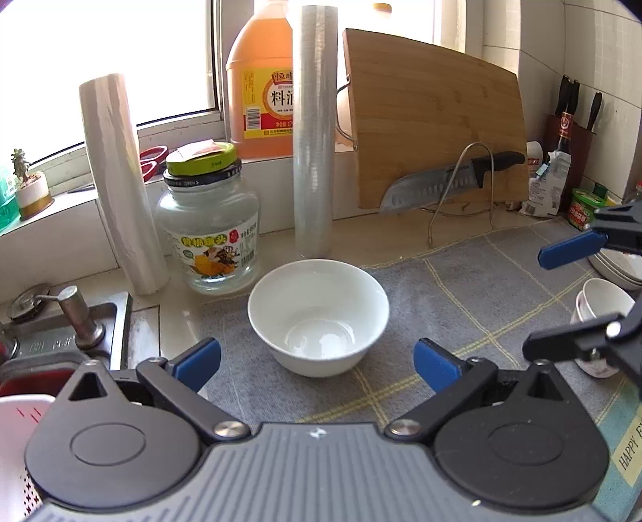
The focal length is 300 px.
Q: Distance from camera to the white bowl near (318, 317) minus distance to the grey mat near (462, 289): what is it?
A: -4.4 centimeters
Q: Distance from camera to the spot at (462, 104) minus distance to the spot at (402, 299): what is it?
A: 6.1 centimeters
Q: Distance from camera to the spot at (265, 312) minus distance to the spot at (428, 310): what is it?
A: -5.5 centimeters
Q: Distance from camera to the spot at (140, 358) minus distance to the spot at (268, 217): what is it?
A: -16.9 centimeters
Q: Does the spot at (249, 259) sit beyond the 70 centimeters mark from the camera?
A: no
